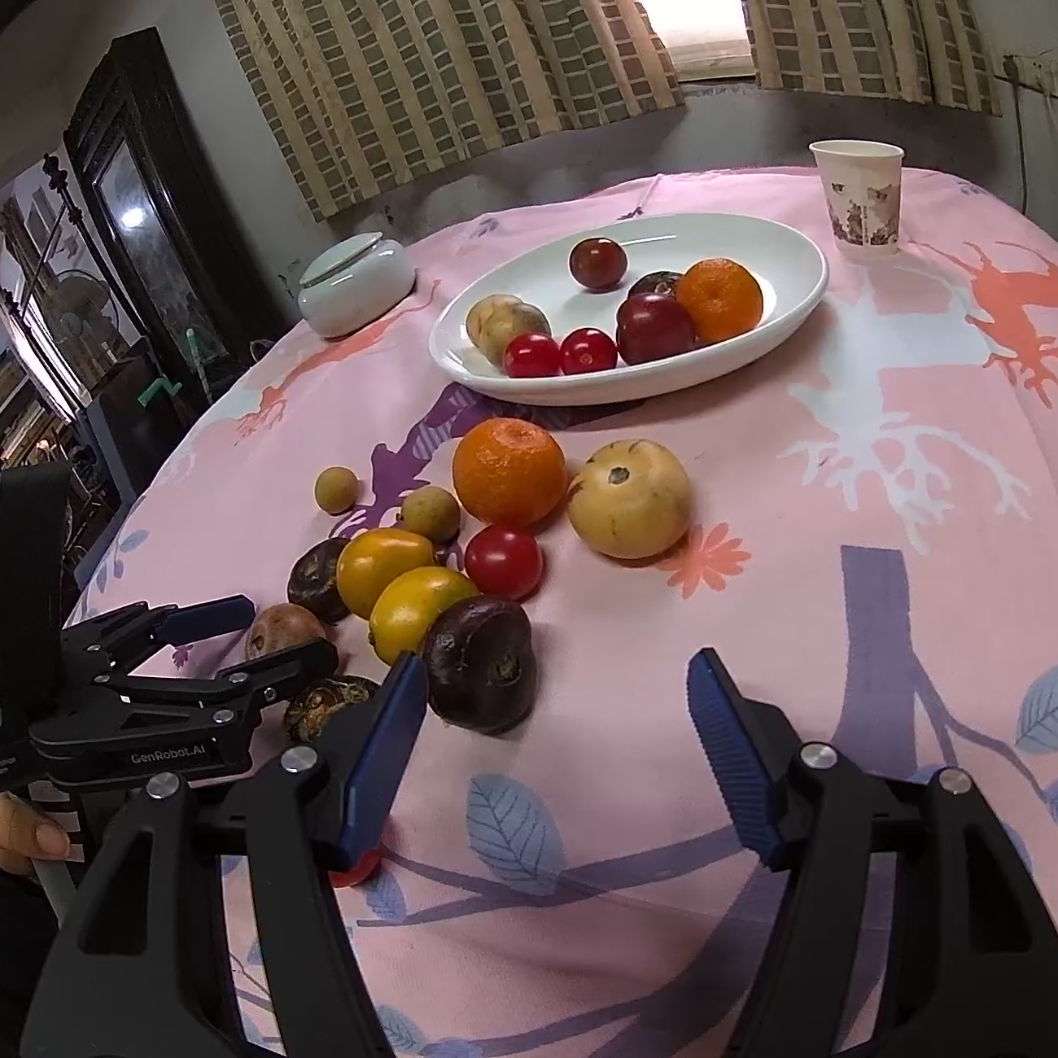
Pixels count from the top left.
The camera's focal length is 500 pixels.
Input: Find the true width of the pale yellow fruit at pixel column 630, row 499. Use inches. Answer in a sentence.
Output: A gripper closing on the pale yellow fruit at pixel column 630, row 499 needs an opening of about 1.8 in.
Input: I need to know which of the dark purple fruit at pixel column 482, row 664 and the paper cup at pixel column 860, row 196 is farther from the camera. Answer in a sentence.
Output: When the dark purple fruit at pixel column 482, row 664 and the paper cup at pixel column 860, row 196 are compared by camera distance, the farther is the paper cup.
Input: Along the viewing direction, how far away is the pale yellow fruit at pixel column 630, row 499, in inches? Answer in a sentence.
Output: Measured from the camera, the pale yellow fruit at pixel column 630, row 499 is 6.6 in away.
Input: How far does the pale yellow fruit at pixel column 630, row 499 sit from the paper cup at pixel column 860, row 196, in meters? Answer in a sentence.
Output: As the crow flies, the paper cup at pixel column 860, row 196 to the pale yellow fruit at pixel column 630, row 499 is 0.296 m.
